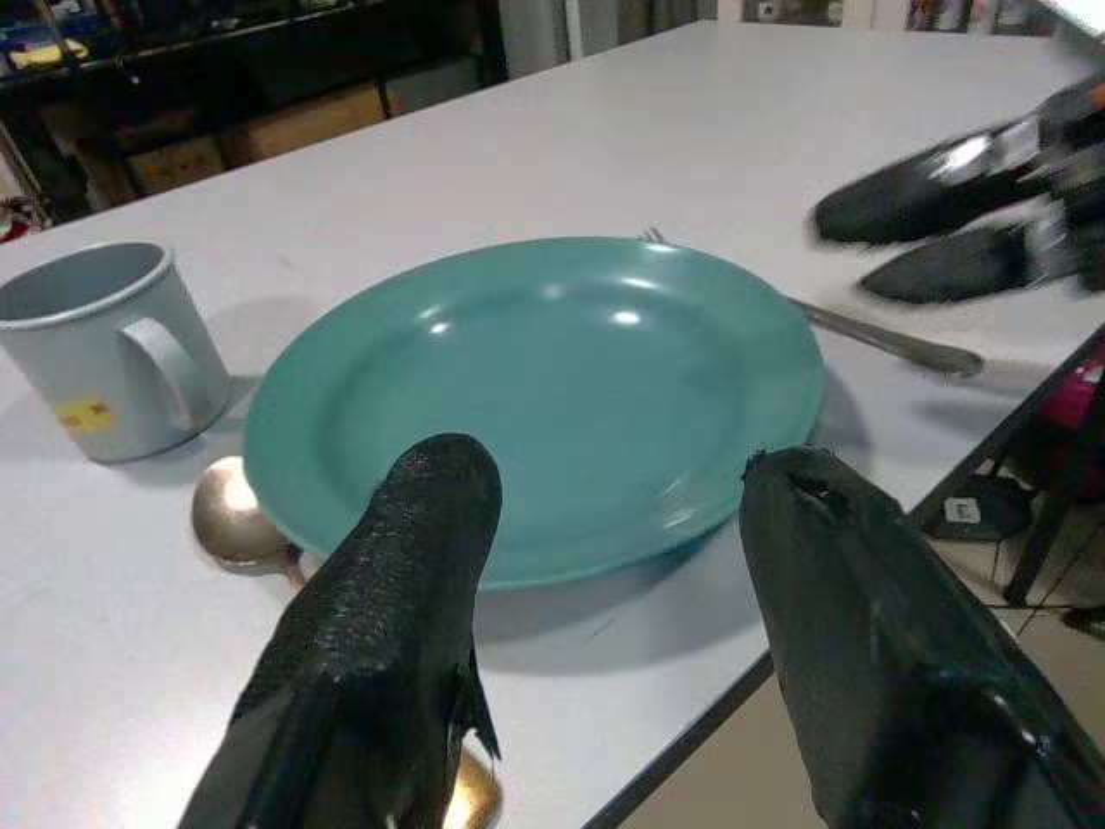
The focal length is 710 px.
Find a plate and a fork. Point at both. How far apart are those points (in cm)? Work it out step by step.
Plate: at (618, 370), depth: about 31.3 cm
Fork: at (953, 361), depth: about 29.7 cm
Gap across the image: about 14.0 cm
Depth gap = 31.3 - 29.7 = 1.6 cm
Distance = sqrt(gap across the image^2 + depth gap^2) = sqrt(14.0^2 + 1.6^2) = 14.1 cm
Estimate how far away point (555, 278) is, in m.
0.360
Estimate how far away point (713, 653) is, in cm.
21.1
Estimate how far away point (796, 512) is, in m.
0.083
